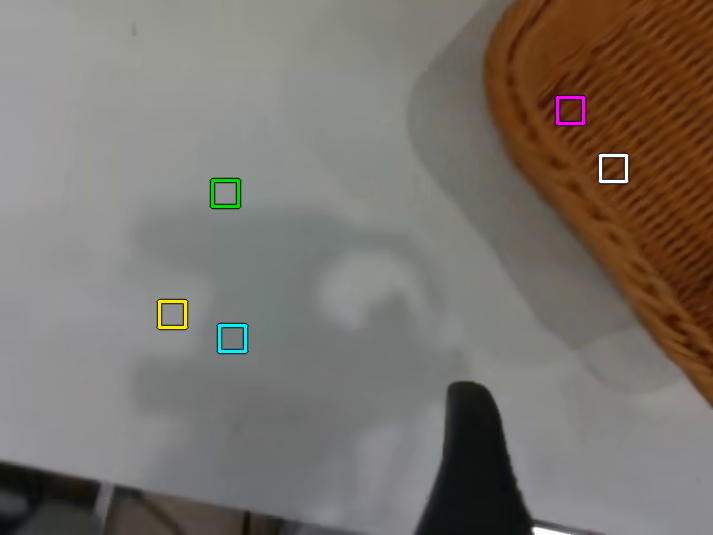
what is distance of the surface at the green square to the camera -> 330 millimetres
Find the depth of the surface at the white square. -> 352 millimetres
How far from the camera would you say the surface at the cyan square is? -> 329 millimetres
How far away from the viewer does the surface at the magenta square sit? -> 349 millimetres
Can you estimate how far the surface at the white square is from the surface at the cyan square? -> 210 millimetres
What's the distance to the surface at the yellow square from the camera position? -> 326 millimetres
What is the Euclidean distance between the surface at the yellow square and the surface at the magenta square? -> 223 millimetres
